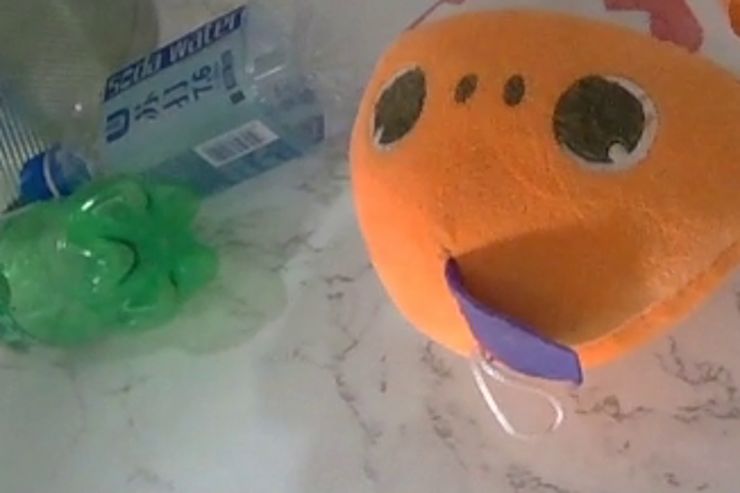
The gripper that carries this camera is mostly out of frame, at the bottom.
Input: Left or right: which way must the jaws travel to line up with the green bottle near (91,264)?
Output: Going by the photo, left.
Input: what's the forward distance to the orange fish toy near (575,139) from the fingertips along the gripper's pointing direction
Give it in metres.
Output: About 0.115 metres, forward only.
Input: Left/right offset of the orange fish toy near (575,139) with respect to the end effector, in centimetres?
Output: Probably 3.9 centimetres to the right.
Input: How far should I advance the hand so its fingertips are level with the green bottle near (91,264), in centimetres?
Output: Roughly 20.6 centimetres.
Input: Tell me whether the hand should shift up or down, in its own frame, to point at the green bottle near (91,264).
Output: It's down in the gripper's frame.
